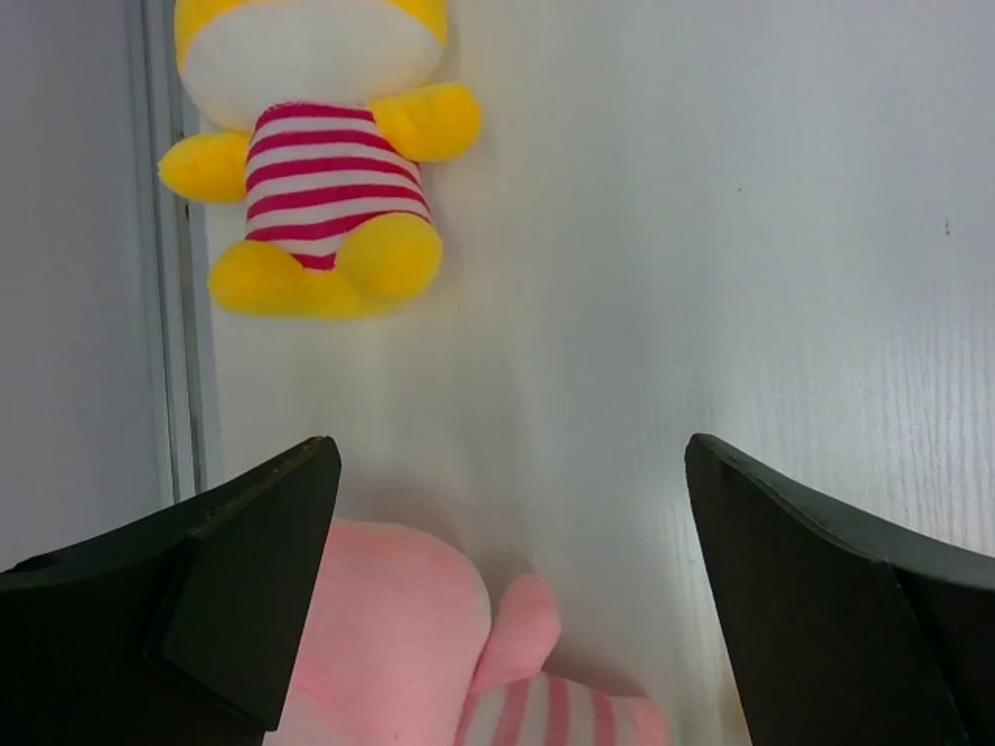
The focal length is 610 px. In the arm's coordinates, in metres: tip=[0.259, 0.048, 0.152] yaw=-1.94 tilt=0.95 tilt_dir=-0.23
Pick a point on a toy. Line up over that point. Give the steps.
Toy: at (322, 108)
Going straight down, the gripper lands at: (568, 433)
Gap right in the image ≈ -0.088 m
Gap up in the image ≈ 0.129 m
Image right, in the arm's axes = (cos(yaw), sin(yaw)) = (cos(-1.94), sin(-1.94)) = (-0.361, -0.933)
Image up, in the arm's axes = (-sin(yaw), cos(yaw)) = (0.933, -0.361)
Move = gap right × image right + gap up × image up = -0.088 × (-0.361, -0.933) + 0.129 × (0.933, -0.361) = (0.152, 0.036) m
Goal = tip + move = (0.259, 0.048) + (0.152, 0.036) = (0.411, 0.084) m
Distance to move = √(0.152² + 0.036²) = 0.156 m
Lined up already (within 0.02 m)? 0.156 ≥ 0.02, so no
